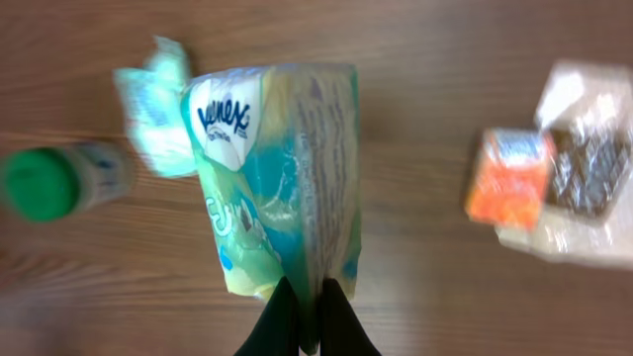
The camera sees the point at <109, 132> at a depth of 0.353 m.
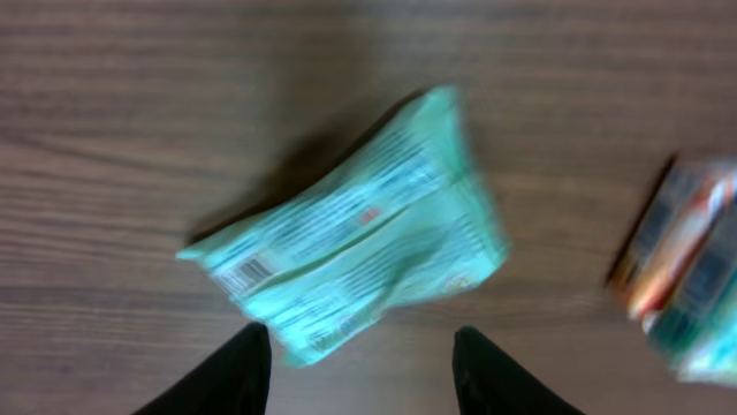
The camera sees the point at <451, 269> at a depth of 0.167 m.
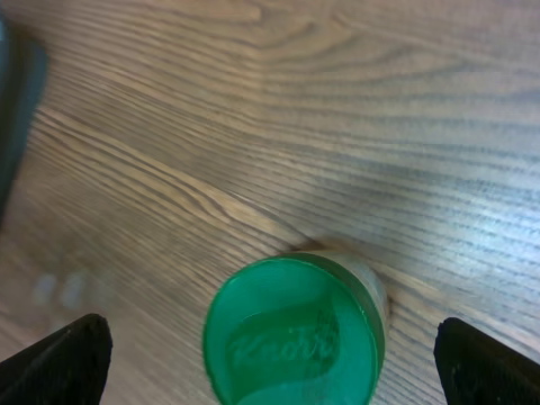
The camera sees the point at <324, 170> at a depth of 0.217 m.
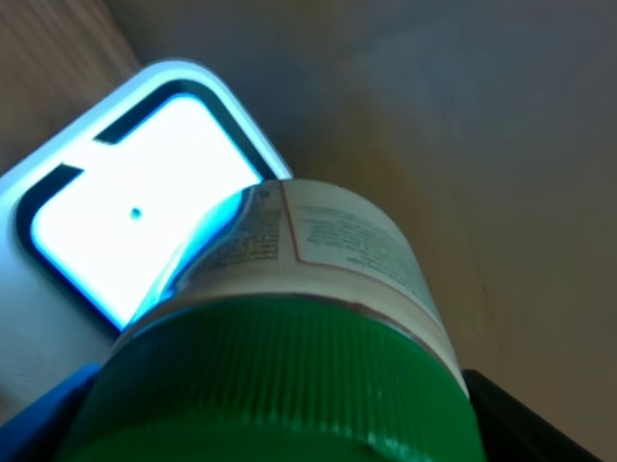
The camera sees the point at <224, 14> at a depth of 0.220 m.
